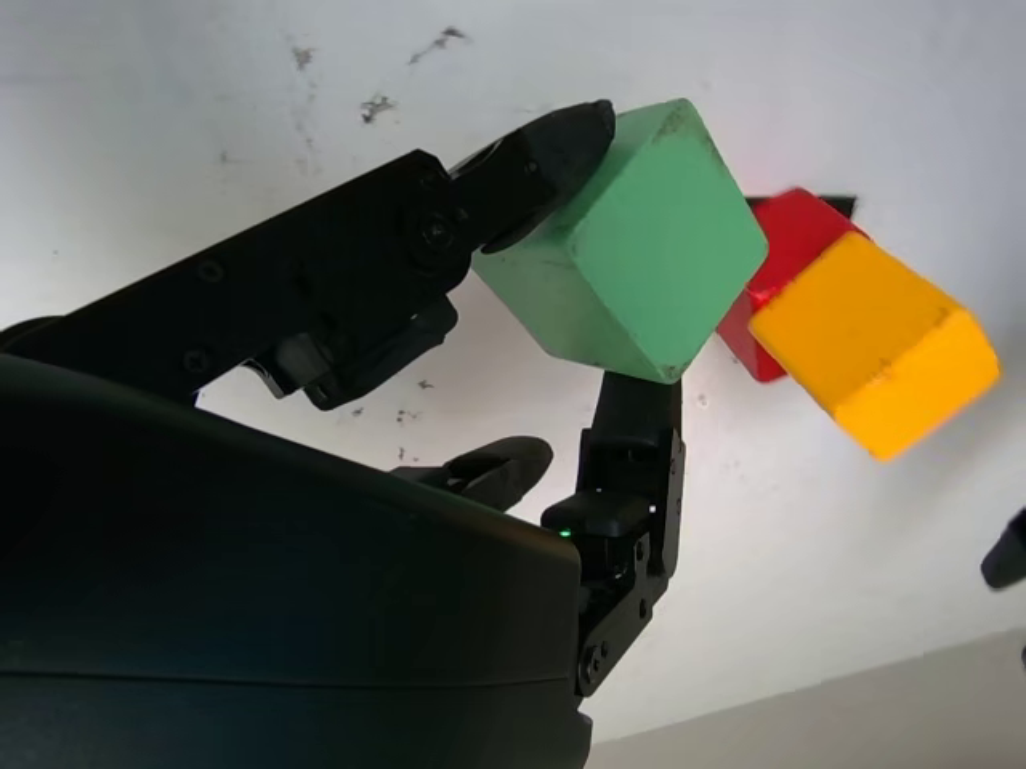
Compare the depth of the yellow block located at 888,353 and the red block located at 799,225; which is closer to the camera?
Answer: yellow block
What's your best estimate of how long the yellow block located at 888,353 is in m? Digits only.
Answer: 0.066
